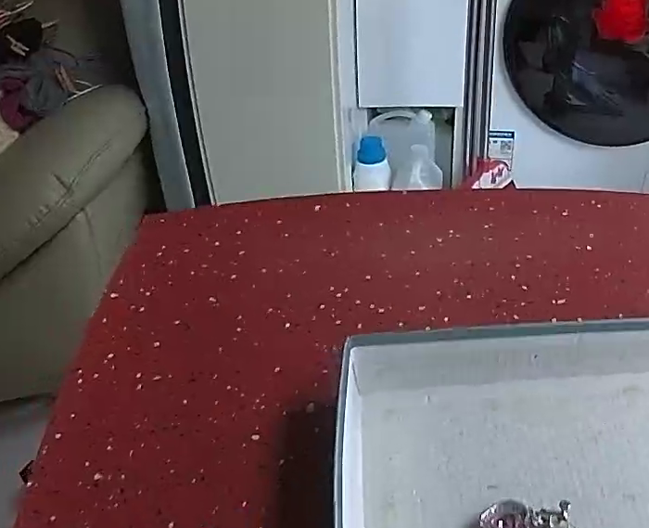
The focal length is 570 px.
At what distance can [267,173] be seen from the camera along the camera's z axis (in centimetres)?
107.2

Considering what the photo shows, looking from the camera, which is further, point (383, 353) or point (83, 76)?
point (83, 76)

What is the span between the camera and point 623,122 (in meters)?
1.15

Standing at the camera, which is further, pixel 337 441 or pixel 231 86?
pixel 231 86

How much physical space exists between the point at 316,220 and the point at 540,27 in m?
0.92

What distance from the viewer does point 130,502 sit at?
0.24 meters

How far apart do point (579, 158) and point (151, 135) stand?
3.070ft

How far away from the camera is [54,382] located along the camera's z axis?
0.93m

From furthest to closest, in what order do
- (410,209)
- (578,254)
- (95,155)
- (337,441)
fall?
(95,155) > (410,209) > (578,254) > (337,441)

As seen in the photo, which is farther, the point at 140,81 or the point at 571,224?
the point at 140,81

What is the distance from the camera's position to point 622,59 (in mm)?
1070

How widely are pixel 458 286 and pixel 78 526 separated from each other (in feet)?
0.79

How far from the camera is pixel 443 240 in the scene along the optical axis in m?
0.37

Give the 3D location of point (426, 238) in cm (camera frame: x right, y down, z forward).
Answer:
(6.5, -1.6, 36.9)

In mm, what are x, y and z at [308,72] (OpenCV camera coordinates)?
(-42, -324, 942)

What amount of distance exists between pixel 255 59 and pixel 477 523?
0.89 metres

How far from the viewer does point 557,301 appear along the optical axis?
30.2 cm

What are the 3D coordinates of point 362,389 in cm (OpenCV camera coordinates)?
(1.7, 5.7, 26.0)

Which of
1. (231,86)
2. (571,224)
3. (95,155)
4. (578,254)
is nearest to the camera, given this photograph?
(578,254)

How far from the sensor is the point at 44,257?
79.6cm

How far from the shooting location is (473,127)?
3.682ft

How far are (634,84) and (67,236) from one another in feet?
3.74

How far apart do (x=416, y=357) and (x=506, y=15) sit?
104.6 centimetres
